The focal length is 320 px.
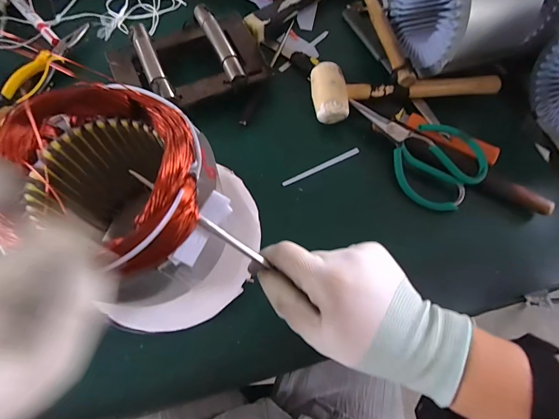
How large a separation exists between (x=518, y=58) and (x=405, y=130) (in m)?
0.230

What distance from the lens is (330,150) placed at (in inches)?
16.45

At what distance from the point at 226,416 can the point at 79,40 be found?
0.583m

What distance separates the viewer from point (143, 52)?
0.412 m

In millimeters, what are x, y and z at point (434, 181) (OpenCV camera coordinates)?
(190, -35, 382)

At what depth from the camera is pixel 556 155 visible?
0.422 m

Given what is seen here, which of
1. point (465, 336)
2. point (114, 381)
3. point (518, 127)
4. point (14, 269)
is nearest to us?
point (14, 269)

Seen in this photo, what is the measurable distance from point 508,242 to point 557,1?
1.007 feet

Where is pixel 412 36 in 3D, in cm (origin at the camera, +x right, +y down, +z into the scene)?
(18.2, -23.7, 42.3)

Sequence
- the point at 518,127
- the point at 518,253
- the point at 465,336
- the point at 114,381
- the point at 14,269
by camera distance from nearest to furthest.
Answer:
1. the point at 14,269
2. the point at 465,336
3. the point at 114,381
4. the point at 518,253
5. the point at 518,127

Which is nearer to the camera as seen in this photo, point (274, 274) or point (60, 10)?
point (274, 274)

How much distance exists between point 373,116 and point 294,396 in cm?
43.6

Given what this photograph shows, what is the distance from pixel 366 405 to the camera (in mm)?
471

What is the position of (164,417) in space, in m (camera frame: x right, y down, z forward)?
(-0.167, 0.302, 0.471)

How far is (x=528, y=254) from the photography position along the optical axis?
0.372 meters

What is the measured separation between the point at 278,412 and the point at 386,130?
42.4 centimetres

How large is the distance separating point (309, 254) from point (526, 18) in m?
0.408

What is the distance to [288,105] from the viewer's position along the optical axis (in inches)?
17.84

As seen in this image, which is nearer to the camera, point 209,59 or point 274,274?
point 274,274

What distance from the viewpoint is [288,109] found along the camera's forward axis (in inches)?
17.71

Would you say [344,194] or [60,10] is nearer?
[344,194]

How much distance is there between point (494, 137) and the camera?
496 millimetres

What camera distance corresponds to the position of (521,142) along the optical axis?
462mm
